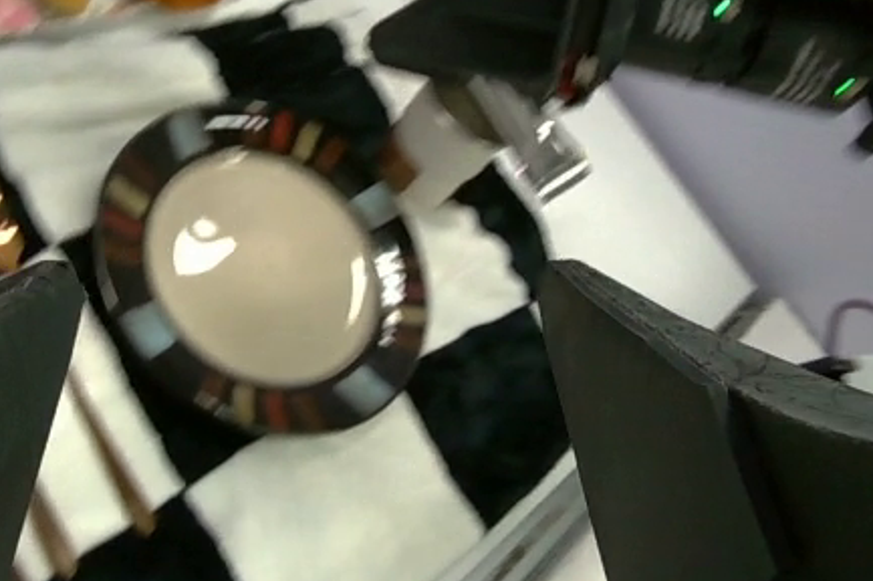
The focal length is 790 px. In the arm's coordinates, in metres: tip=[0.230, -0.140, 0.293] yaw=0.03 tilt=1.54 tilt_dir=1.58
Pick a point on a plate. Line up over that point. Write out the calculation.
Plate: pixel (261, 279)
Going straight down, the gripper lands at: (8, 564)
Offset right in the image ~ 0.108 m
Offset up in the image ~ 0.171 m
Image right, in the arm's axes = (cos(yaw), sin(yaw)) = (cos(0.03), sin(0.03)) = (1.000, 0.030)
Image up, in the arm's axes = (-sin(yaw), cos(yaw)) = (-0.030, 1.000)
Move = offset right * image right + offset up * image up = 0.108 * (1.000, 0.030) + 0.171 * (-0.030, 1.000) = (0.103, 0.174) m
Goal = tip + move = (0.230, -0.140) + (0.103, 0.174) = (0.333, 0.034) m
Length of the move = sqrt(0.103**2 + 0.174**2) = 0.202 m
Lined up before the move (within 0.02 m)? 0.202 >= 0.02, so no
